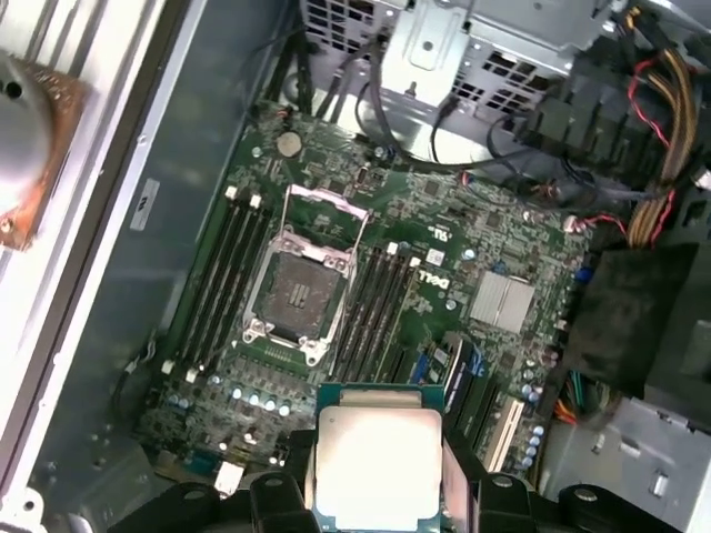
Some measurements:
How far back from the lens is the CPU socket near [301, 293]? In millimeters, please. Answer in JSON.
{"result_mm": 361}
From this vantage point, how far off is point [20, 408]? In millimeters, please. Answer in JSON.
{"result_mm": 210}
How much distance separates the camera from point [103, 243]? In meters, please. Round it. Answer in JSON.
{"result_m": 0.21}
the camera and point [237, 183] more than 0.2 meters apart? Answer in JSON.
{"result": true}
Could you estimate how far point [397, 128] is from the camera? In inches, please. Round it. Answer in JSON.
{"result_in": 15}
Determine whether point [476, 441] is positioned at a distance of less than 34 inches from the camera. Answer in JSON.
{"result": true}
